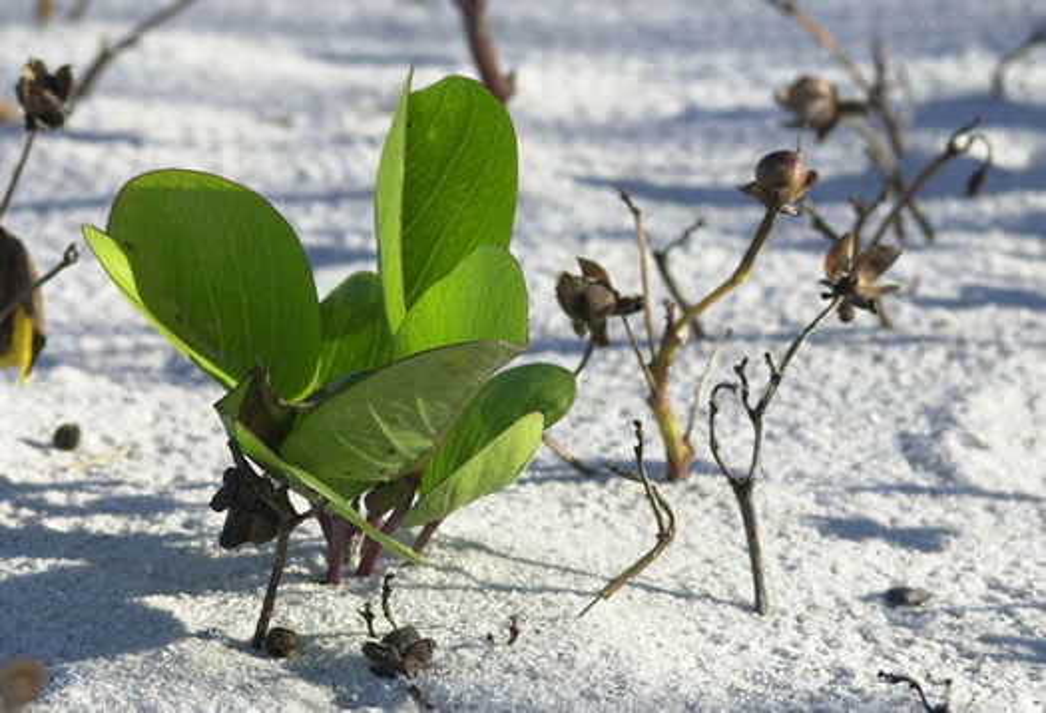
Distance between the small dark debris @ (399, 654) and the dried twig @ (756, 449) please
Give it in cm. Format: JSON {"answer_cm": 10.3}
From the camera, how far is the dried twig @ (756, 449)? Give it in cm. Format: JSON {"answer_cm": 52.9}
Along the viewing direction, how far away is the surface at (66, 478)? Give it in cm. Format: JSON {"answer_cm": 60.8}
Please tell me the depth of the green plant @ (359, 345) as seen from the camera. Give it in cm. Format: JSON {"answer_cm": 55.0}
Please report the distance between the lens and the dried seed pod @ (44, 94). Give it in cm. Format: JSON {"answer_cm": 58.0}
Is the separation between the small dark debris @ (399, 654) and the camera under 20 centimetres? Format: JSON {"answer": false}
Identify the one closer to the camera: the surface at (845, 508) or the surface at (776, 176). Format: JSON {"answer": "surface at (776, 176)"}
